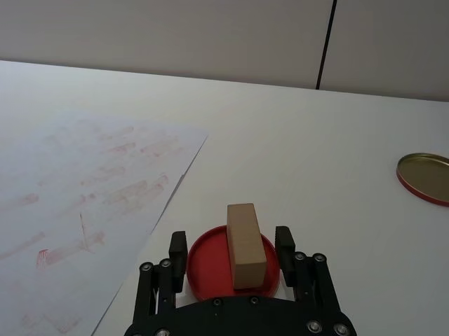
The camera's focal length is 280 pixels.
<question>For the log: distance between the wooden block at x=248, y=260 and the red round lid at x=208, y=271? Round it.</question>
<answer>My estimate is 5 centimetres.</answer>
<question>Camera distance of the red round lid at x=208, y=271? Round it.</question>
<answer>Maybe 20 centimetres.</answer>
